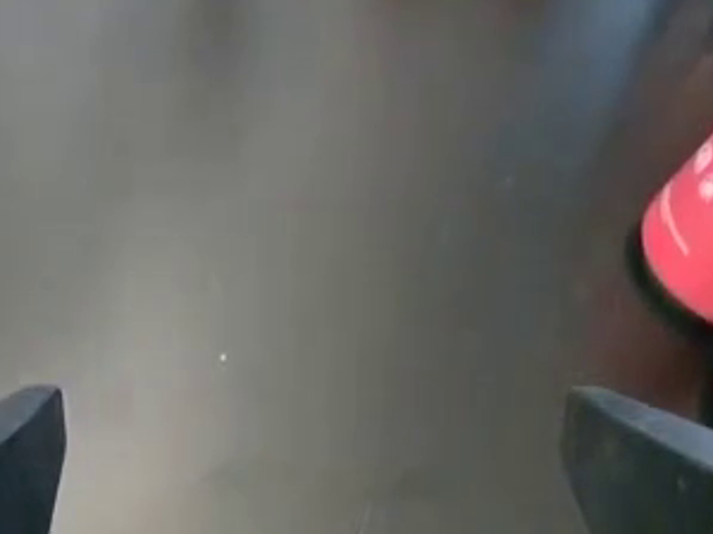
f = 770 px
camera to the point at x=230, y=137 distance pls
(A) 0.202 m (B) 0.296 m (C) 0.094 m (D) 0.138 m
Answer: (B) 0.296 m
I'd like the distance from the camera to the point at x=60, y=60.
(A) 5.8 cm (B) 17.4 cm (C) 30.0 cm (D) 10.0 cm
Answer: (C) 30.0 cm
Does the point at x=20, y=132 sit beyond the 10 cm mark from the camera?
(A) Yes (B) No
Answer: (A) Yes
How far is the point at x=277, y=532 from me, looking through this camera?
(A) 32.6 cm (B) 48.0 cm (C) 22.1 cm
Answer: (C) 22.1 cm
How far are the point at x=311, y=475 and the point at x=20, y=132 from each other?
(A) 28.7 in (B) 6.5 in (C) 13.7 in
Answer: (B) 6.5 in
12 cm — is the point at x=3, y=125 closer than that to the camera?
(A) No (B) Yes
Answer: (A) No
